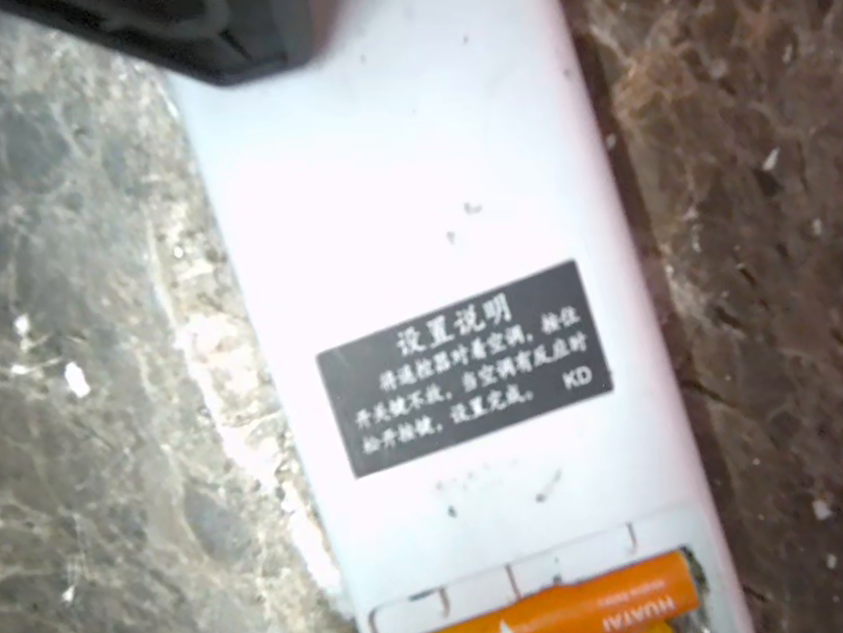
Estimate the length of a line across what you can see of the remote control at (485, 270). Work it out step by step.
Actual size ≈ 5.3 cm
Opposite edges: (256, 336), (631, 228)
Apparent size = √((631 - 256)² + (336 - 228)²) = 390 px
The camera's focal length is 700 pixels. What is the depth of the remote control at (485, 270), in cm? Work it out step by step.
Distance from the camera = focal length × actual size / apparent size = 700 × 5.3 / 390 = 9.5 cm
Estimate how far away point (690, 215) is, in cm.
11.0
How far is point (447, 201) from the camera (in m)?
0.093
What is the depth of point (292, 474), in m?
0.115
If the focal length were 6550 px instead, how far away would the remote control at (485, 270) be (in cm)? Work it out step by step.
Distance from the camera = focal length × actual size / apparent size = 6550 × 5.3 / 390 = 89.0 cm
